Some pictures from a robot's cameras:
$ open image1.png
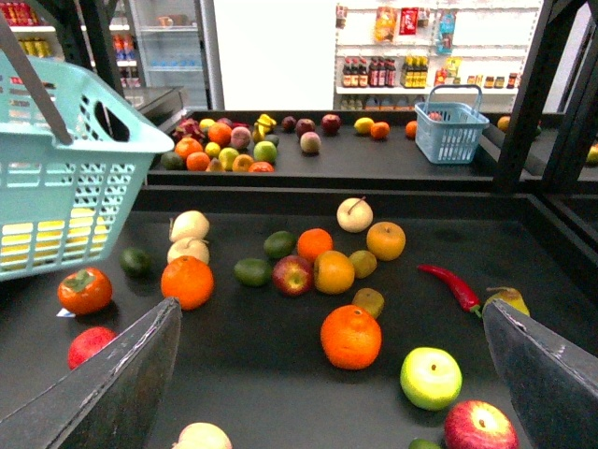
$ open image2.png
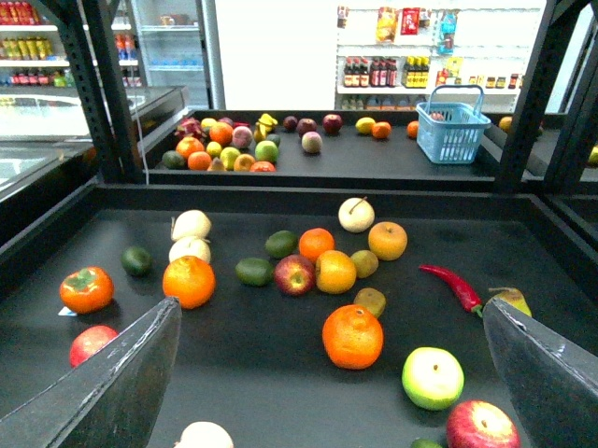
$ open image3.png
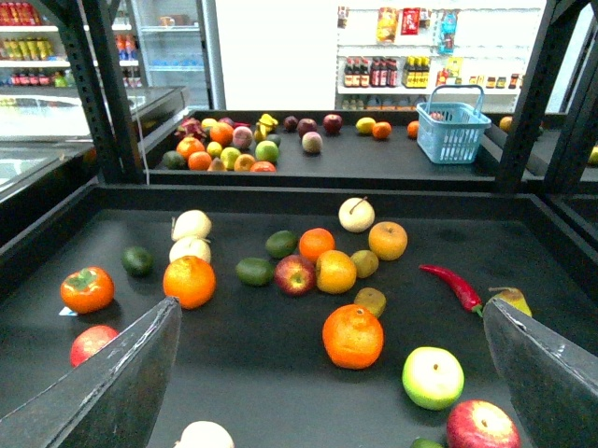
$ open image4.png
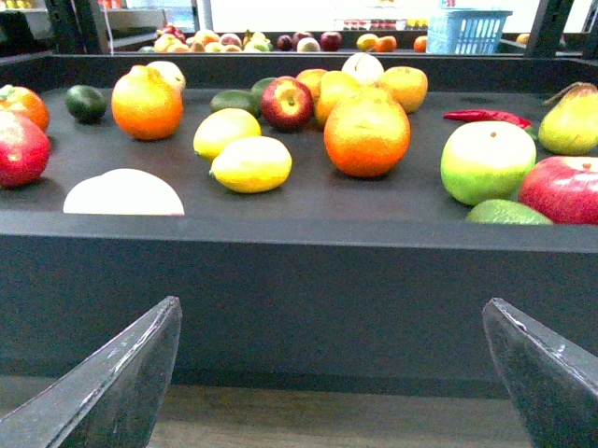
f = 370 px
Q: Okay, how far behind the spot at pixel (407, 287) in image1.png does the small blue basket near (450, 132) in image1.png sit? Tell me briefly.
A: by 60.4 cm
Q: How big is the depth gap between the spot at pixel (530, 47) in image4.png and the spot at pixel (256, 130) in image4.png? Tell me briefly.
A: 37.7 cm farther.
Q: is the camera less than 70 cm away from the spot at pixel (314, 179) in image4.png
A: Yes
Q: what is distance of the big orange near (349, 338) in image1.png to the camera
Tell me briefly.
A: About 55.6 cm from the camera.
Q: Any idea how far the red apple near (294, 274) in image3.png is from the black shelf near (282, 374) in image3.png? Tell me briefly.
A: roughly 19.4 cm
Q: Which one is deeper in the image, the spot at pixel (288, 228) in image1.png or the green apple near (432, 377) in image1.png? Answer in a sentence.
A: I think the spot at pixel (288, 228) in image1.png.
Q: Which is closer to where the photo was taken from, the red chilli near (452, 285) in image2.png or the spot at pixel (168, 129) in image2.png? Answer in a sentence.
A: The red chilli near (452, 285) in image2.png is closer.
